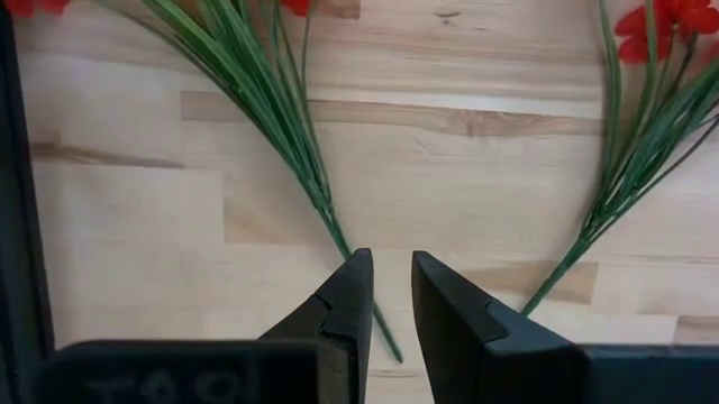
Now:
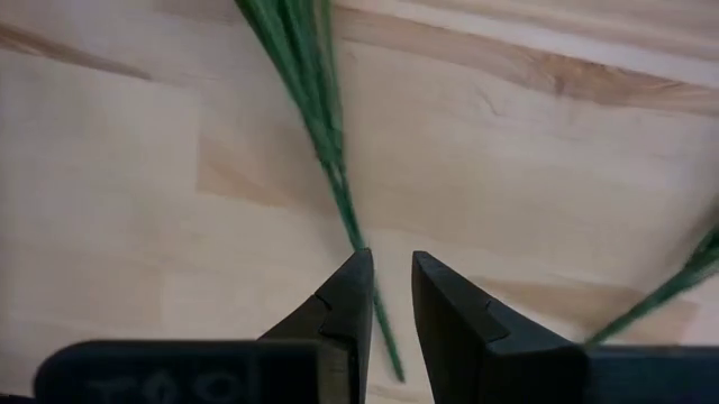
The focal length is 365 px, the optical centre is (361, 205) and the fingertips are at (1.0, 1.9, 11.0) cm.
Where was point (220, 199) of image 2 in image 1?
[245, 246]
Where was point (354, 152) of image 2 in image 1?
[338, 197]
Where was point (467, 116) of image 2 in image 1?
[412, 158]
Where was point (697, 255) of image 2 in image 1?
[584, 228]
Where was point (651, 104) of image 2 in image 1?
[531, 133]
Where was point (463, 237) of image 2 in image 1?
[427, 243]
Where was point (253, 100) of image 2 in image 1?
[261, 172]
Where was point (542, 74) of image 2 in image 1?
[457, 124]
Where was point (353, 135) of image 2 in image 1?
[336, 185]
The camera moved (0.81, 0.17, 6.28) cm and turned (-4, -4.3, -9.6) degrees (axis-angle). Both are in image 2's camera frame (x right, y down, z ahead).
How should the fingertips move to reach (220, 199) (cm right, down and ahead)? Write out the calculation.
In image 1: (245, 246)
Lens distortion: small
Corrected for the turn = (245, 246) rotated by (4, 4.3, 9.6) degrees = (272, 203)
Parallax in x = 272 − 220 = 52 px
Pixels from centre = 272 − 361 = -89 px
Depth = (focal length × move right − pixels from centre × move ahead) / parallax = (365 × 0.81 − (-89) × 6.28) / 52 = (295.65 − (-558.92)) / 52 = 854.57 / 52 = 16.4 cm
Right of the camera = (x − centre x) × depth / focal length = (220 − 361) × 16.4 / 365 = -6.3 cm
Down from the camera = (y − centre y) × depth / focal length = (199 − 205) × 16.4 / 365 = -0.3 cm
From the fingertips = (right, down, depth) − fingertips = (-6.3, -0.3, 16.4) − (1.0, 1.9, 11.0) = (-7.3, -2.2, 5.4) cm
Between the fingers? no
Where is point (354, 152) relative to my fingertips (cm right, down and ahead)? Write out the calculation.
In image 1: (338, 197)
Lens distortion: small
Corrected for the turn = (338, 197) rotated by (4, 4.3, 9.6) degrees = (369, 170)
Parallax in y = 170 − 152 = 18 px
Pixels from centre = 170 − 205 = -35 px
Depth = (focal length × move down − pixels from centre × move ahead) / parallax = (365 × 0.17 − (-35) × 6.28) / 18 = (62.05 − (-219.8)) / 18 = 281.85 / 18 = 15.7 cm
Right of the camera = (x − centre x) × depth / focal length = (354 − 361) × 15.7 / 365 = -0.3 cm
Down from the camera = (y − centre y) × depth / focal length = (152 − 205) × 15.7 / 365 = -2.3 cm
From the fingertips = (right, down, depth) − fingertips = (-0.3, -2.3, 15.7) − (1.0, 1.9, 11.0) = (-1.3, -4.2, 4.7) cm
Between the fingers? no
